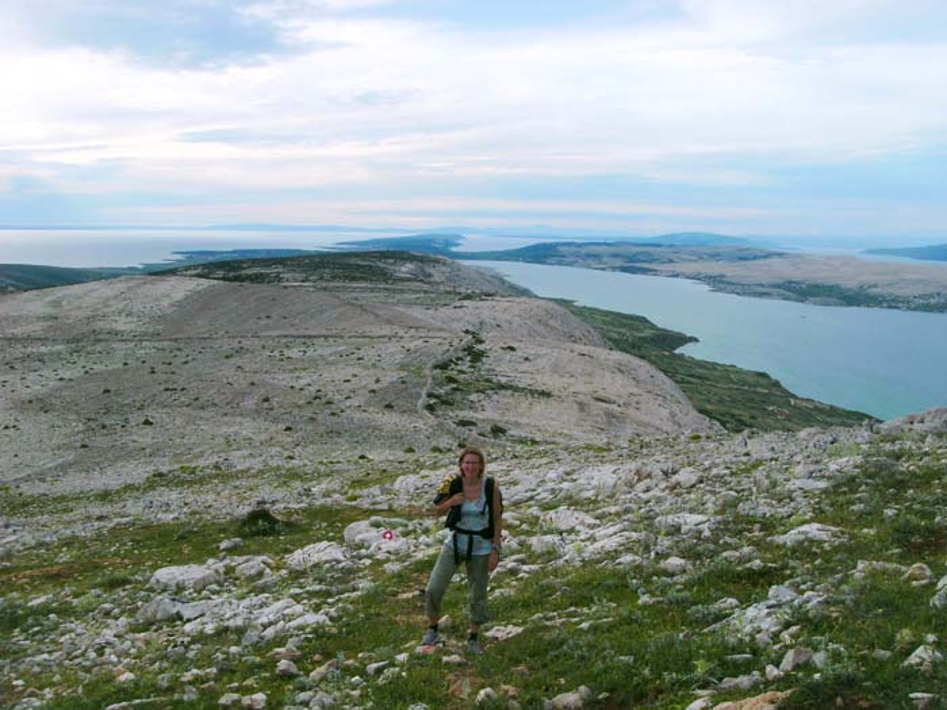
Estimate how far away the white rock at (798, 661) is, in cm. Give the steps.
Opposite edges: (778, 667), (812, 650)
Real size ≈ 40.5 cm
Size in pixels = √((812 - 778)² + (667 - 650)²) = 38 px
Focal length ≈ 700 px
Depth = focal length · real size / size in pixels = 700 · 40.5 / 38 = 746.1 cm
